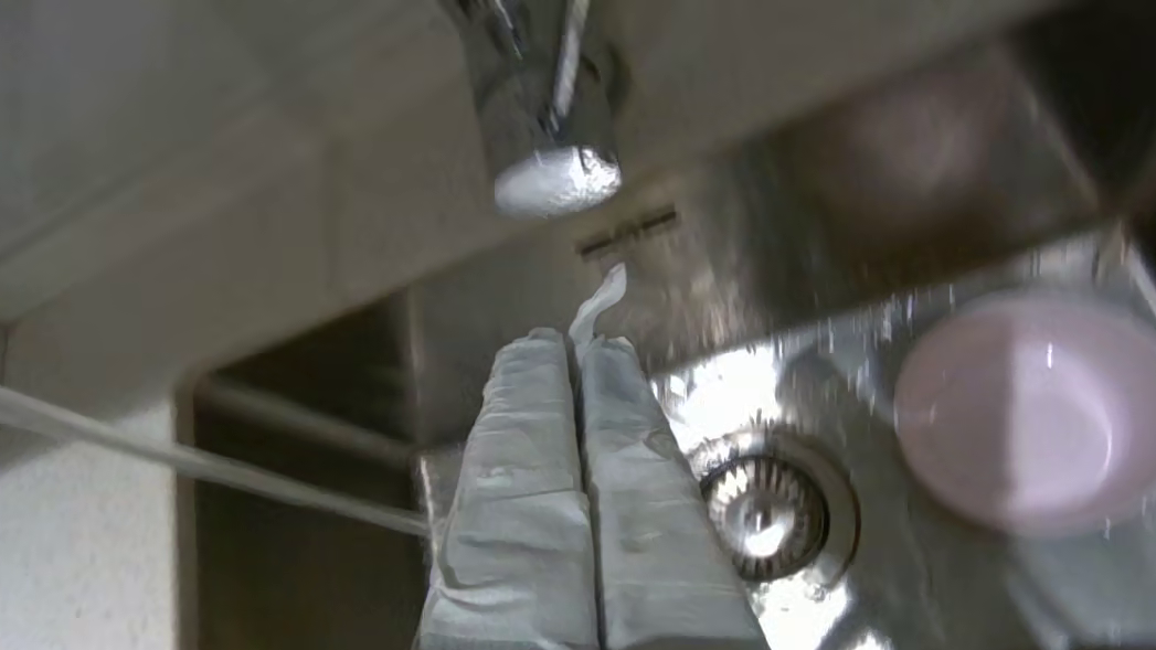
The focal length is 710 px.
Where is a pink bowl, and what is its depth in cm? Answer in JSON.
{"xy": [1040, 409], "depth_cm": 38.6}
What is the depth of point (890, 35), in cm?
27.1
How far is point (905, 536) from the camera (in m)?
0.404
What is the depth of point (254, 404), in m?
0.415
